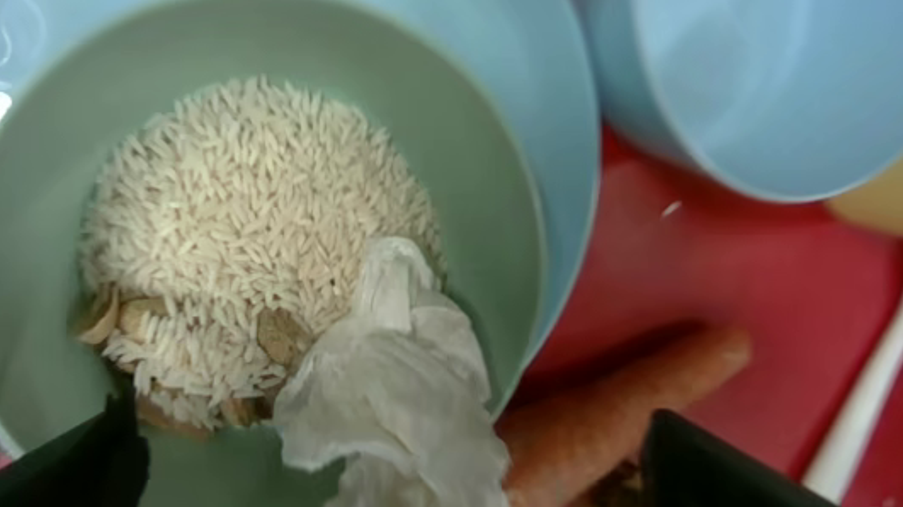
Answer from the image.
Would pushing the white tissue at (380, 402) toward the orange carrot at (572, 434) send it rightward in this image? Answer: yes
If a robot asked for the rightmost of the orange carrot at (572, 434) and the white tissue at (380, 402) picked the orange carrot at (572, 434), did it make a mistake? Answer: no
